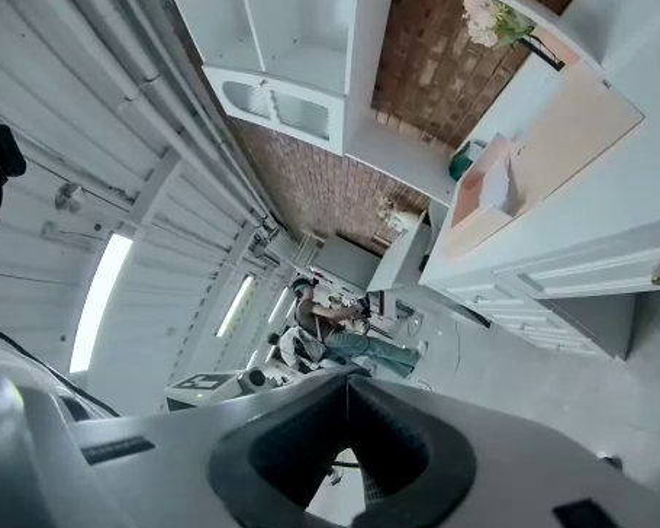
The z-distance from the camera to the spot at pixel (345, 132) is 0.8 m.
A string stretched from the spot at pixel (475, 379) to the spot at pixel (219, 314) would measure 3.7 m.
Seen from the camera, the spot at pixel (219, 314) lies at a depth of 3.6 m.
